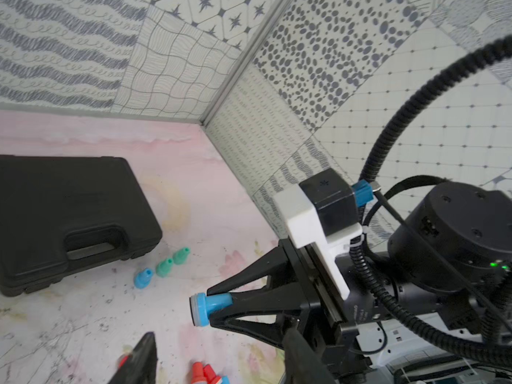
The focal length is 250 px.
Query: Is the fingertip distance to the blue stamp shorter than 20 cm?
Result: yes
